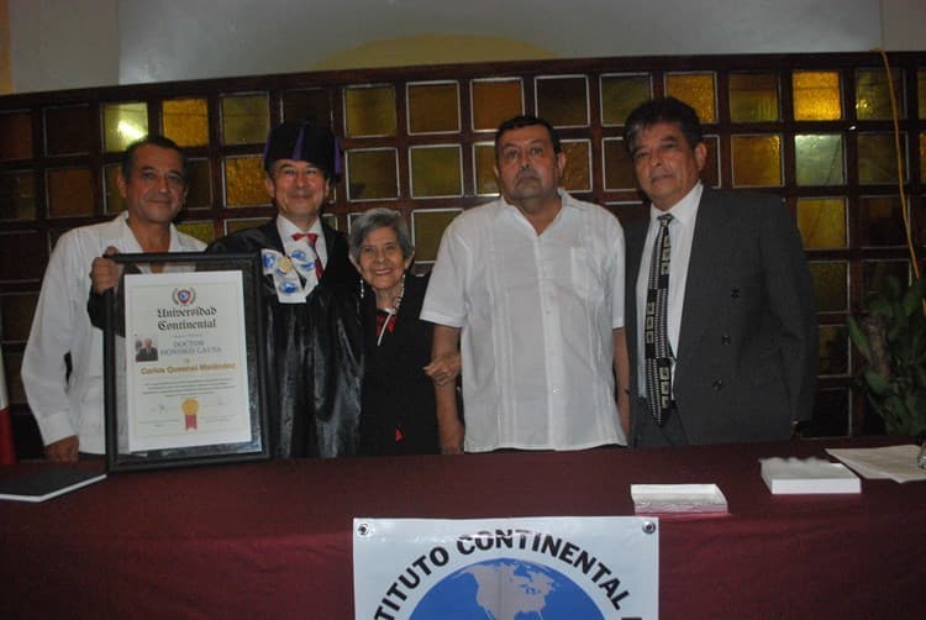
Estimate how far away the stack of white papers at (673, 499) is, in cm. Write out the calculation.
Endpoints: (632, 499), (726, 498)
Real size ≈ 17.8 cm
Apparent size = √((726 − 632)² + (499 − 498)²) = 94 px
Focal length ≈ 700 px
Distance from the camera = focal length × real size / apparent size = 700 × 17.8 / 94 = 132.6 cm
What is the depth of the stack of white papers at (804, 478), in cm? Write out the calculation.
Endpoints: (761, 476), (857, 476)
Real size ≈ 18.9 cm
Apparent size = 857 − 761 = 96 px
Distance from the camera = focal length × real size / apparent size = 700 × 18.9 / 96 = 137.8 cm
